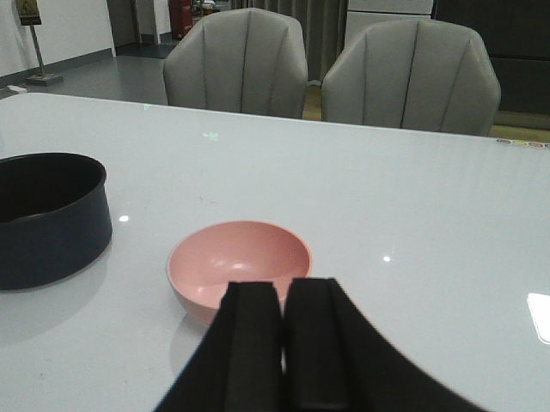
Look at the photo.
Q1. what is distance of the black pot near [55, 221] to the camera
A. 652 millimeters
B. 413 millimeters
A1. B

